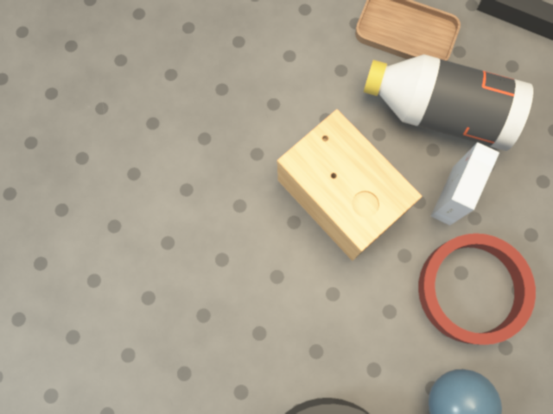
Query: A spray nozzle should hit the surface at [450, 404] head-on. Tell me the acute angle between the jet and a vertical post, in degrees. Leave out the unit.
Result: 38
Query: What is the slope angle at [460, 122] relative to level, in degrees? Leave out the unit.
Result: 58
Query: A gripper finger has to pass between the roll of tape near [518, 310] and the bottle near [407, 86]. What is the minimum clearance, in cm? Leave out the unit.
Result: 8
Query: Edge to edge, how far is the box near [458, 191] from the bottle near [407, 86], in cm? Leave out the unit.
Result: 2
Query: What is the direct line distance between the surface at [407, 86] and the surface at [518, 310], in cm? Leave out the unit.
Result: 21
